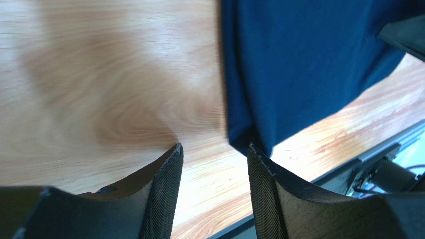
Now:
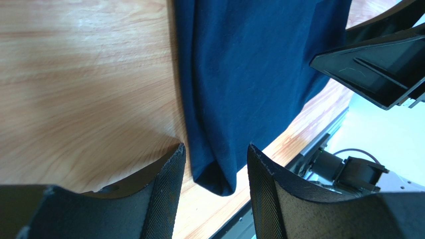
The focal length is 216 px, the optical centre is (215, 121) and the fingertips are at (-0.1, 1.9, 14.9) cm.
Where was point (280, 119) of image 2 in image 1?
[332, 94]
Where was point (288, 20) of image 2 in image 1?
out of view
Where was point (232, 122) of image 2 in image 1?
[274, 85]
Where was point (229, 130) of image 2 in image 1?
[271, 93]
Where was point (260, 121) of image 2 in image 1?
[308, 91]
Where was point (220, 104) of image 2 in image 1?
[263, 58]
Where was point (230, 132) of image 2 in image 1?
[271, 95]
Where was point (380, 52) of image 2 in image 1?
out of view
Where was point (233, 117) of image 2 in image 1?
[276, 79]
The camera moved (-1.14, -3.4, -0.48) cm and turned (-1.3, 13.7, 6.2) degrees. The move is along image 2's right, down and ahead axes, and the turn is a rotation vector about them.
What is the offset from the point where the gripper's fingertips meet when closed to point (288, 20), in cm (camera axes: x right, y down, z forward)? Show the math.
Same point in image 1: out of view, so can't triangulate
Estimated depth ≈ 16.7 cm
Right of the camera = (x − centre x) × depth / focal length = (288 − 215) × 16.7 / 216 = 5.6 cm
Down from the camera = (y − centre y) × depth / focal length = (20 − 121) × 16.7 / 216 = -7.8 cm
Offset = (right, down, depth) − fingertips = (5.6, -7.8, 16.7) − (-0.1, 1.9, 14.9) = (5.7, -9.7, 1.8) cm
Between the fingers? no
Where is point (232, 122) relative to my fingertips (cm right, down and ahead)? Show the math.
Same point in image 1: (274, 85)
Lens distortion: small
Without the rotation = (274, 85) rotated by (1.3, -13.7, -6.2) degrees = (217, 78)
Parallax in y = 78 − 122 = -44 px
Pixels from centre = 78 − 121 = -43 px
Depth = (focal length × move down − pixels from centre × move ahead) / parallax = (216 × (-3.4) − (-43) × (-0.48)) / (-44) = (-734.4 − 20.64) / (-44) = -755.04 / (-44) = 17.2 cm
Right of the camera = (x − centre x) × depth / focal length = (232 − 215) × 17.2 / 216 = 1.4 cm
Down from the camera = (y − centre y) × depth / focal length = (122 − 121) × 17.2 / 216 = 0.1 cm
Offset = (right, down, depth) − fingertips = (1.4, 0.1, 17.2) − (-0.1, 1.9, 14.9) = (1.5, -1.8, 2.3) cm
Between the fingers? no
